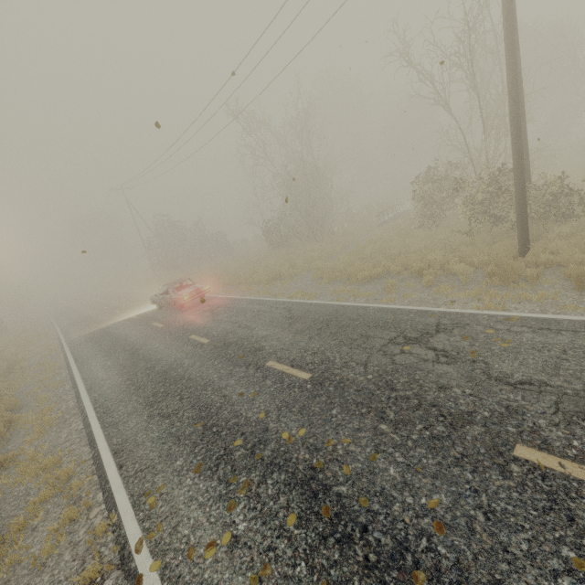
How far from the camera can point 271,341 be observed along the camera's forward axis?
329 inches

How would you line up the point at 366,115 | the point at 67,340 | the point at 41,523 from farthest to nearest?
the point at 366,115, the point at 67,340, the point at 41,523

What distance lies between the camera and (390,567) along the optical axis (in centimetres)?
279

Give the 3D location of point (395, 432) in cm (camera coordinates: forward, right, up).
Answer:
(416, 146, -199)

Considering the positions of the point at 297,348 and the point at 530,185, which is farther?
the point at 530,185

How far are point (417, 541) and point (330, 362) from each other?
3635mm

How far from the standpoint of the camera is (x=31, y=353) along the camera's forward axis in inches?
734

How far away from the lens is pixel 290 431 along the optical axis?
4.82 metres

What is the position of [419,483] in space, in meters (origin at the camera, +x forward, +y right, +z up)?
(3.40, 1.47, -2.23)

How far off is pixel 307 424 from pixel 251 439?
3.25 feet

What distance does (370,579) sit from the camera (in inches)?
109

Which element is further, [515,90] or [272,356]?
[515,90]

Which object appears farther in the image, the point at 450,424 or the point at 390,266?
the point at 390,266

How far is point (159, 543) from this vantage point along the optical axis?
12.5 ft

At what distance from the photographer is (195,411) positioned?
20.6 feet

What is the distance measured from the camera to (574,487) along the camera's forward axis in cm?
290

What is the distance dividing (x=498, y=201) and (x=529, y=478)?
1150 cm

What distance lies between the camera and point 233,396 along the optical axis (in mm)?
6332

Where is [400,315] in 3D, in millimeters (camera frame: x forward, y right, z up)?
(7590, 2811, -605)

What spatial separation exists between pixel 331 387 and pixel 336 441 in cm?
130

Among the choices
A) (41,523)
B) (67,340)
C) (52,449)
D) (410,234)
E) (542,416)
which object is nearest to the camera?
(542,416)

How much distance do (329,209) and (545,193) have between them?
1328 cm
